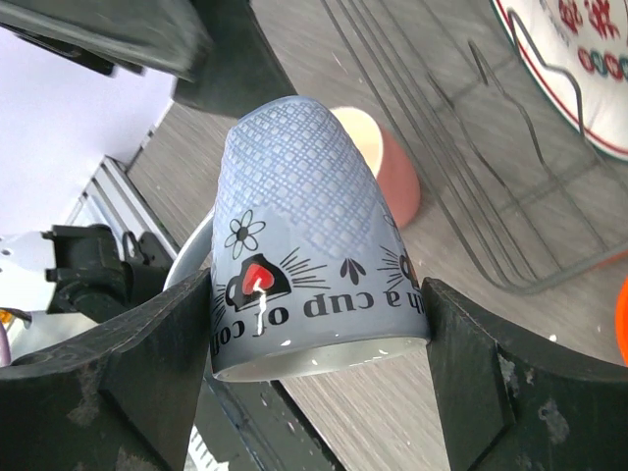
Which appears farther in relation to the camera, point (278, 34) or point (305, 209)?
point (278, 34)

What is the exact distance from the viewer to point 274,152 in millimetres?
134

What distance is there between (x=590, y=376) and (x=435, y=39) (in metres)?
0.411

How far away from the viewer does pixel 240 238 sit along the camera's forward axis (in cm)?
12.4

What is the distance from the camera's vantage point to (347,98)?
0.450 metres

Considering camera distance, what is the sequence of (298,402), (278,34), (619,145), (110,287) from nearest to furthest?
1. (619,145)
2. (298,402)
3. (110,287)
4. (278,34)

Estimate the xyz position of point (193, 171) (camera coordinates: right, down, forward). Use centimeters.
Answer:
(-16.0, -8.6, 57.2)

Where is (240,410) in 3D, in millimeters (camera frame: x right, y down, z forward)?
(-74, 177, 430)

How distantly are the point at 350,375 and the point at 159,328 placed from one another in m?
0.300

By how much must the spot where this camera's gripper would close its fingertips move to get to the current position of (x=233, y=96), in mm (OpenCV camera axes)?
(-42, -88, 66)

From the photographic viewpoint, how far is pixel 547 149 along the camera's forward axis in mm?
323

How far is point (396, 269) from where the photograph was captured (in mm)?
123

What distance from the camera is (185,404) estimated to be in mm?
118

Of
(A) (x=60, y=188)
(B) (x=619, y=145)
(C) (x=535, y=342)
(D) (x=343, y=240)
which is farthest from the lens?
(A) (x=60, y=188)

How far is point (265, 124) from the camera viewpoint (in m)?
0.141

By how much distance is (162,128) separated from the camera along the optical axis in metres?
0.641

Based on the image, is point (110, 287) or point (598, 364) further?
point (110, 287)

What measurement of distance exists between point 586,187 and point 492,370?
27.7 centimetres

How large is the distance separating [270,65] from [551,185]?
0.764 feet

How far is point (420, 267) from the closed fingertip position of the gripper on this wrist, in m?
0.230

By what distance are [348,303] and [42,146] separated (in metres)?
0.702

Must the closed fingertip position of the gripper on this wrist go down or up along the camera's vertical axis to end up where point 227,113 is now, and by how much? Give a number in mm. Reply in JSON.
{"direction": "up", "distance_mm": 80}

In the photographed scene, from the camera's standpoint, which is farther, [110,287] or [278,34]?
[278,34]

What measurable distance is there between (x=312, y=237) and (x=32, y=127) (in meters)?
0.676

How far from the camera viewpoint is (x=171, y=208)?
580 millimetres

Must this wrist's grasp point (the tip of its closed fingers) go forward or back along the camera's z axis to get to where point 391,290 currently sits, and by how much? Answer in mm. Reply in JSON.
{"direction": "back", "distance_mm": 32}

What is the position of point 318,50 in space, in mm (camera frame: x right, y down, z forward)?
(6, -216, 494)
